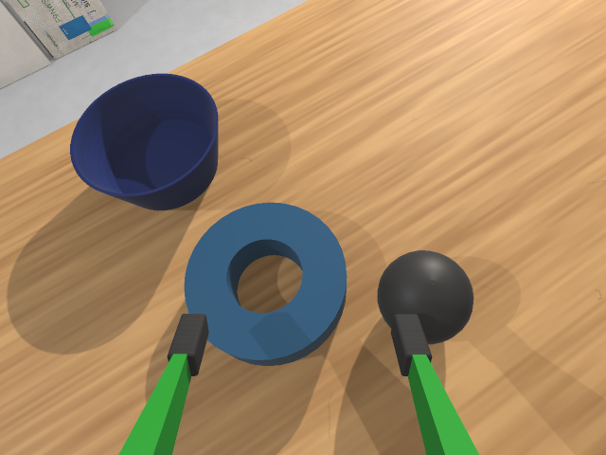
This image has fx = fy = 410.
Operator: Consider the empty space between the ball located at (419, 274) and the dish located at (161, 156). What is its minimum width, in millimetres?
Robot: 93
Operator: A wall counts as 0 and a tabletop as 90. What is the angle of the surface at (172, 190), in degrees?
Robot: 15
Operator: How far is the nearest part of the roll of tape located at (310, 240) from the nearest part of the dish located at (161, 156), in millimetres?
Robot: 23
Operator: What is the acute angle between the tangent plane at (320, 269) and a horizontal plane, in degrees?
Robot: 0
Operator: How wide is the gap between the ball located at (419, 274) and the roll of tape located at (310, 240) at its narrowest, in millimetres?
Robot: 13
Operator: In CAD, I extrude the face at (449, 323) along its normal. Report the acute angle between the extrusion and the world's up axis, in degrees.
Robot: 52
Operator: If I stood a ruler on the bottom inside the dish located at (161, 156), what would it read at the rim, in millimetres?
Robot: 25
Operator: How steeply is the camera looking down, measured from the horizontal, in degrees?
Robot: 64
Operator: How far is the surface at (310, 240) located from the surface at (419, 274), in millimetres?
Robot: 49
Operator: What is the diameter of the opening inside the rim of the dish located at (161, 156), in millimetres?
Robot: 69
